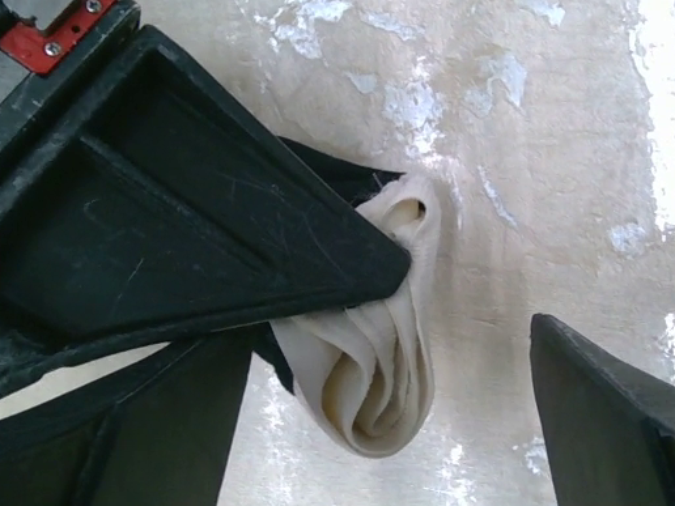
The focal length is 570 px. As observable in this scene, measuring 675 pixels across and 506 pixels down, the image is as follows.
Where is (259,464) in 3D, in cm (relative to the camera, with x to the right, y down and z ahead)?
(-2.7, 7.5, 20.8)

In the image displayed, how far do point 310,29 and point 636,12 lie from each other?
0.103m

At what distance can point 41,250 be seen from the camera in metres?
0.113

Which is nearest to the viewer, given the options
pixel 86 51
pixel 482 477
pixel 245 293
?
pixel 86 51

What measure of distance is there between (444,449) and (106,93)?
147mm

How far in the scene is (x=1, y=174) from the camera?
0.104 meters

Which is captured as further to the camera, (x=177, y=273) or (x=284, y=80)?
(x=284, y=80)

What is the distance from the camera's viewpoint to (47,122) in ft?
0.348

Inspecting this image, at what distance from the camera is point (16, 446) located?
74 millimetres

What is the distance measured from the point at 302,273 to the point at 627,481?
0.261 feet

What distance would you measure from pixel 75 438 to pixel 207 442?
0.045m

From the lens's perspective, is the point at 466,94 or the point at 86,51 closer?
the point at 86,51

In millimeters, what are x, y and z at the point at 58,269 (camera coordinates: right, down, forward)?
(-52, 3, 115)

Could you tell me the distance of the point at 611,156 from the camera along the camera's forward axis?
0.164 m

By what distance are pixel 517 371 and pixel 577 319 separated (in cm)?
2.6

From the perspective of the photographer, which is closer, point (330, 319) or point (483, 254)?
point (330, 319)

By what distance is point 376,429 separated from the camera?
0.155 metres

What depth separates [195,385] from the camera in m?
0.115

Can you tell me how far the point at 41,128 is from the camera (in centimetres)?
10.6

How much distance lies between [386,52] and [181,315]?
0.350ft

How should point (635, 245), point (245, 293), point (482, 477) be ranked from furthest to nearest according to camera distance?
point (482, 477), point (635, 245), point (245, 293)

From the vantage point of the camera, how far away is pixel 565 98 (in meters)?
0.166

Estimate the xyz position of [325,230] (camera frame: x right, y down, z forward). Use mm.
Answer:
(-2, -5, 134)
